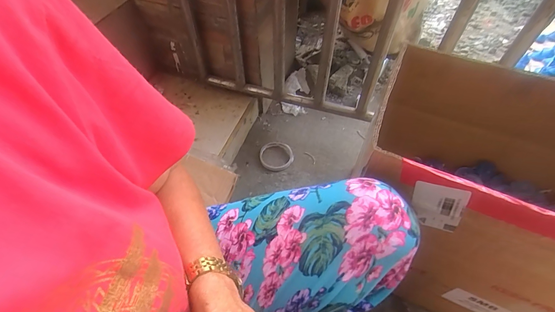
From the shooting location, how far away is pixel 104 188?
0.557ft

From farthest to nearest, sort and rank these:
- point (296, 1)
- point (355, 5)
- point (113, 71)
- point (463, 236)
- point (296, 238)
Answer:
point (296, 1) → point (355, 5) → point (463, 236) → point (296, 238) → point (113, 71)

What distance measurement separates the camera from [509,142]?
0.499 metres

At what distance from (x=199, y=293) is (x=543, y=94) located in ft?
1.673

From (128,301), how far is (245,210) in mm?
185

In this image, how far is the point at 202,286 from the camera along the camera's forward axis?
20.9 cm

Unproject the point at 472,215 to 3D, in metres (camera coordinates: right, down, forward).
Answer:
(0.204, 0.063, 0.303)

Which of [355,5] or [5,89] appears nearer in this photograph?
[5,89]

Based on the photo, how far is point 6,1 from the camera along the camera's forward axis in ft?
0.419

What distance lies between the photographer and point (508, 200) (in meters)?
0.274

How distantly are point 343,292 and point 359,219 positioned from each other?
0.073 metres

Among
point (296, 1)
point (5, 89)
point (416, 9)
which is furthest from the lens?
point (296, 1)

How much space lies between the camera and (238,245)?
0.314m

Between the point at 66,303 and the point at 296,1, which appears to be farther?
the point at 296,1

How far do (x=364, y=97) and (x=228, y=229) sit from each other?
430mm

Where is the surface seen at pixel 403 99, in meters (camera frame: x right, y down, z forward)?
(0.225, -0.102, 0.518)

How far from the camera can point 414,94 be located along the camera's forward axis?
501mm

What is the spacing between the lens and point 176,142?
24.4 cm

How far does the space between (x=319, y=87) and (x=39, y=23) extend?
1.822 ft

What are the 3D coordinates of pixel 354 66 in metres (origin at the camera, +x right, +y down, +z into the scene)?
(0.241, -0.280, 0.903)

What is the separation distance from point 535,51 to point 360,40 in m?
0.627

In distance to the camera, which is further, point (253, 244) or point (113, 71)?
point (253, 244)

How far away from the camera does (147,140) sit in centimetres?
22.5
